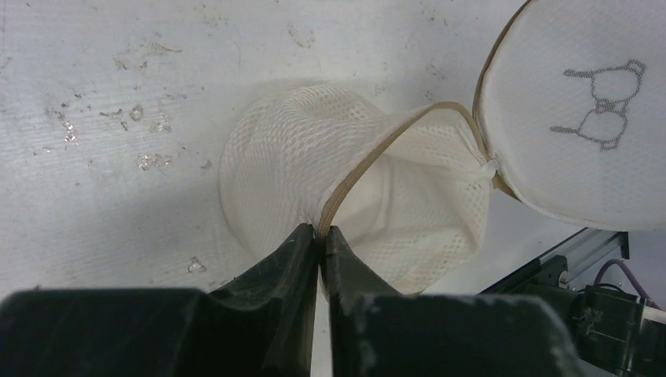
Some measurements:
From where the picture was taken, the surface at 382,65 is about 32 centimeters away.
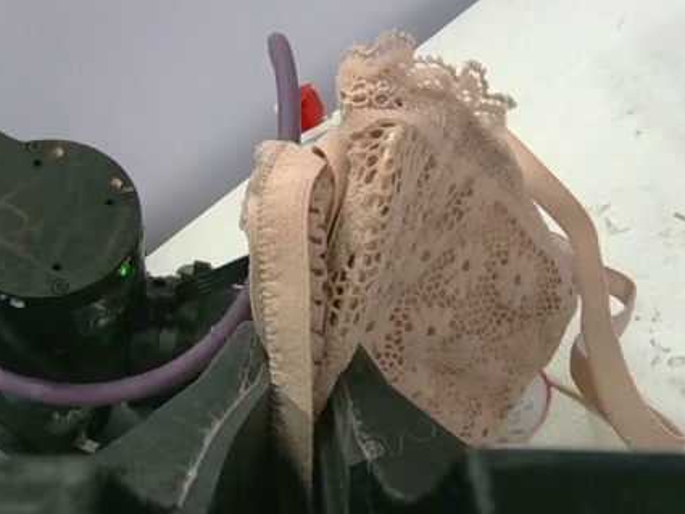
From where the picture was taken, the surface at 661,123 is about 53 centimeters away.
